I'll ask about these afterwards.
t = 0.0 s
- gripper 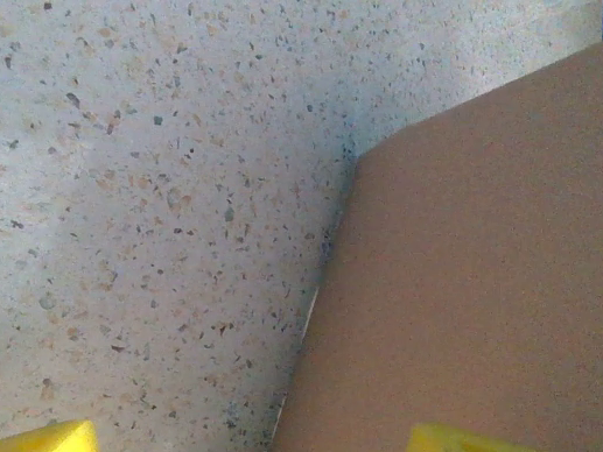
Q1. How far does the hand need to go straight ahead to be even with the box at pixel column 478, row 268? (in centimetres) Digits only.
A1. 5.2

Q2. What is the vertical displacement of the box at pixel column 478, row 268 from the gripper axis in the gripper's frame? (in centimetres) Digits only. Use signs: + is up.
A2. 1.6

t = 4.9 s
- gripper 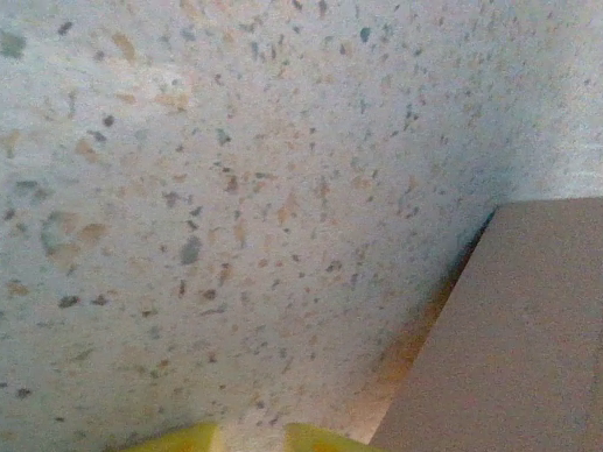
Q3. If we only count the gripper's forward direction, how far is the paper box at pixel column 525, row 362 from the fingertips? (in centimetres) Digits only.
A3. 2.5

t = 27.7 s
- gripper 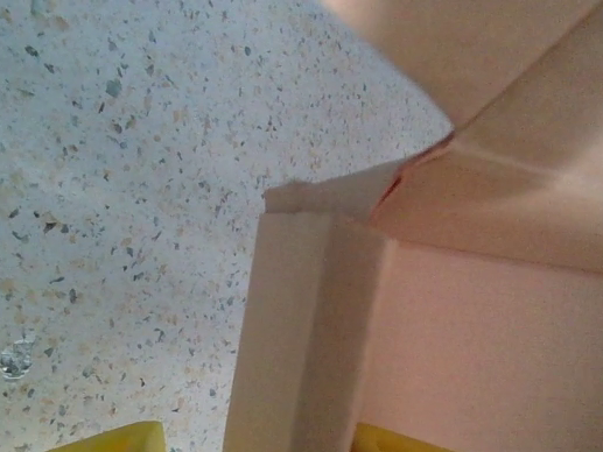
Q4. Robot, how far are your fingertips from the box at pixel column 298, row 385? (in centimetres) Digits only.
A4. 3.5

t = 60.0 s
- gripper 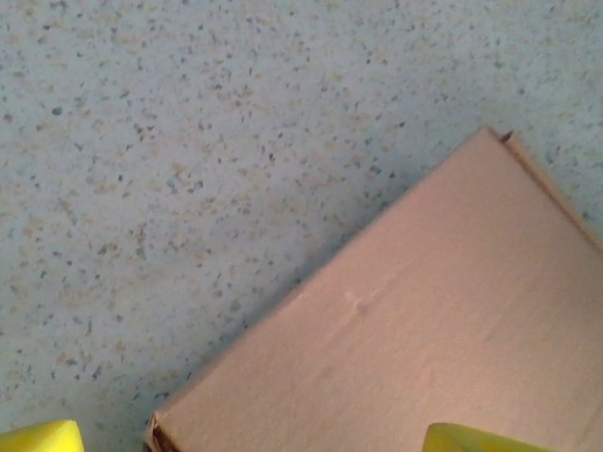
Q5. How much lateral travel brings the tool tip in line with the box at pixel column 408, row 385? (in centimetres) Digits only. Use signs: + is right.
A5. 4.1

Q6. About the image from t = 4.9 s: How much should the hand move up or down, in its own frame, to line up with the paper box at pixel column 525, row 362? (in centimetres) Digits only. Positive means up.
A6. 0.3

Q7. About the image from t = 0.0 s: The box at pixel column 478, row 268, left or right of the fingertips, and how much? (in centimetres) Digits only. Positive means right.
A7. 6.6

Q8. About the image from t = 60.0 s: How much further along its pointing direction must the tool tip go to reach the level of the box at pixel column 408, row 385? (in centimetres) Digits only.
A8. 2.5

